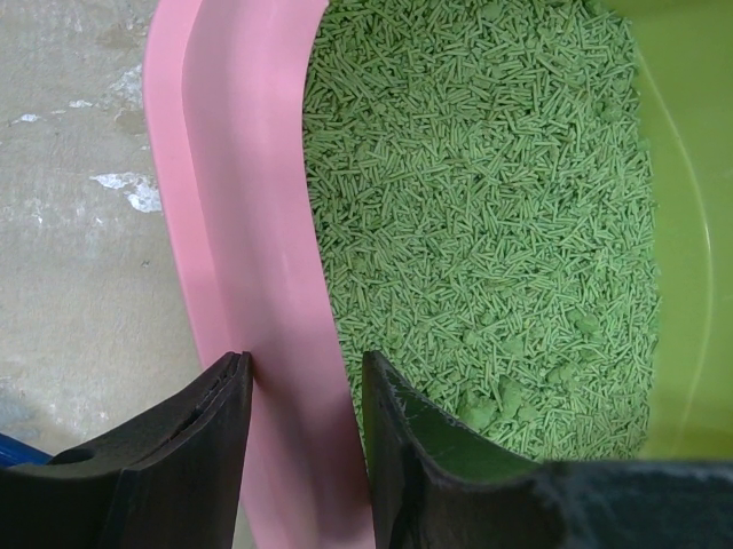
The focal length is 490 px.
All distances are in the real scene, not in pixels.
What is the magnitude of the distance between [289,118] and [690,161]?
0.258 meters

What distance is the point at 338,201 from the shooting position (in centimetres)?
22.9

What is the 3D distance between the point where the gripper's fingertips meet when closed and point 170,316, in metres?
0.119

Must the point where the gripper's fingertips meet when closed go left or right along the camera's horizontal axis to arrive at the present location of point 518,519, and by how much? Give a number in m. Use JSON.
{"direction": "right", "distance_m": 0.030}

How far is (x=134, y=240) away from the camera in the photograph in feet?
0.745

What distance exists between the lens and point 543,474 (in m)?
0.034

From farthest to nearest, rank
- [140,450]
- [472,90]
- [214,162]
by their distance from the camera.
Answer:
[472,90] → [214,162] → [140,450]

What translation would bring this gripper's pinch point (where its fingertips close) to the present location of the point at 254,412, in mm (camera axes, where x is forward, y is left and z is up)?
(1, 16, -16)

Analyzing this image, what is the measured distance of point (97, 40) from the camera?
213mm

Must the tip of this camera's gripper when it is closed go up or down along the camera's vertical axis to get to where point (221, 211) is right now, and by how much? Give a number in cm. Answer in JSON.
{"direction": "up", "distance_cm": 4.4}

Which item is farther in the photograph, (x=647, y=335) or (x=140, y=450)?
(x=647, y=335)

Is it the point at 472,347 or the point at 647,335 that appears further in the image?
the point at 647,335

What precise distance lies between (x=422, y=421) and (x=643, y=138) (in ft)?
0.879

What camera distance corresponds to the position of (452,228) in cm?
25.7

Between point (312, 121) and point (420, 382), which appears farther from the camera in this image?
point (420, 382)

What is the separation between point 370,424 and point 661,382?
27.3 cm

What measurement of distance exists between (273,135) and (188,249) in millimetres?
68

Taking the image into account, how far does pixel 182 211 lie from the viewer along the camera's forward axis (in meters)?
0.158

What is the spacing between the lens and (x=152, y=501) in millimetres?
60

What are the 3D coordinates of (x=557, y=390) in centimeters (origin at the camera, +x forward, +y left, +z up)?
(28.9, -10.9, -6.7)

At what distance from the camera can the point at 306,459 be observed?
0.126 metres

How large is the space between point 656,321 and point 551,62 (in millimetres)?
170

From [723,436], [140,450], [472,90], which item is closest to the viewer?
[140,450]

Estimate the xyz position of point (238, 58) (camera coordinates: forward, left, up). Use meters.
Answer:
(0.105, 0.028, 0.047)

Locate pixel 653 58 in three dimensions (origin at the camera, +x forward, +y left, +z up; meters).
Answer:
(0.274, -0.153, 0.116)

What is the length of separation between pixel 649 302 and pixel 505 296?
0.326 ft

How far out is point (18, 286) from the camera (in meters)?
0.213
